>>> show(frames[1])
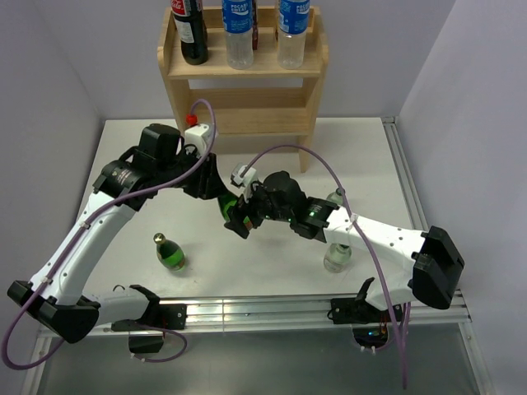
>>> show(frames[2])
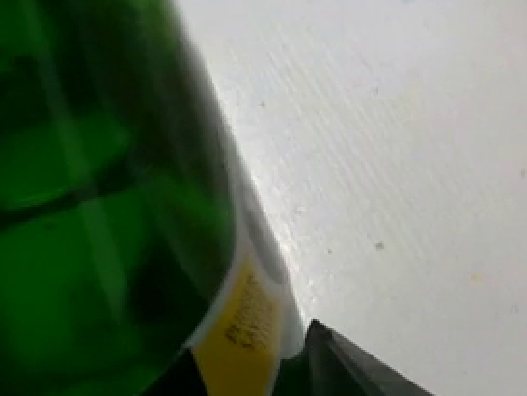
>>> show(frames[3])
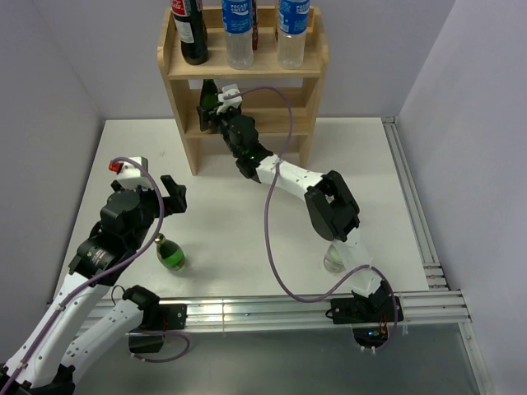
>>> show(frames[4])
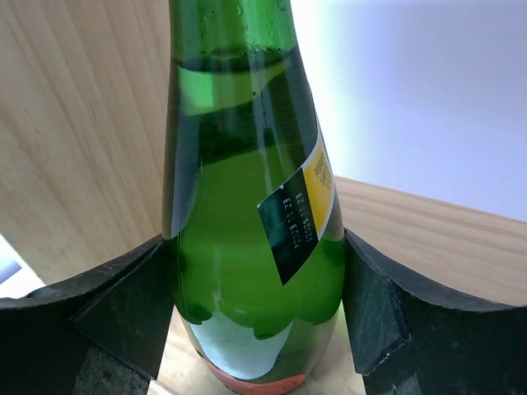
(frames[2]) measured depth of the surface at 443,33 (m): 0.40
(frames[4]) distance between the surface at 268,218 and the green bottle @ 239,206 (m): 0.01
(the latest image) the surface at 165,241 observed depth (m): 0.12
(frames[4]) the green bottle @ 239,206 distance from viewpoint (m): 0.09
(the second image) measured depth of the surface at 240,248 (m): 0.09
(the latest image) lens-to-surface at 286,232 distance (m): 0.10
